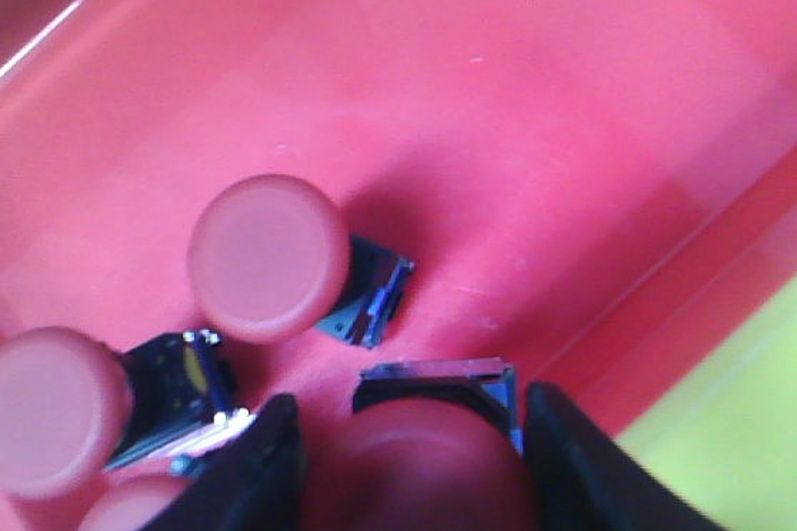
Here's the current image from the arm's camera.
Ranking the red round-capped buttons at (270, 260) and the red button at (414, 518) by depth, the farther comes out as the red round-capped buttons.
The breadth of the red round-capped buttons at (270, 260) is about 3.7 centimeters.
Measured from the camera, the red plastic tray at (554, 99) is 22.6 centimeters away.
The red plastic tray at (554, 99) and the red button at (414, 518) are 16.2 centimeters apart.
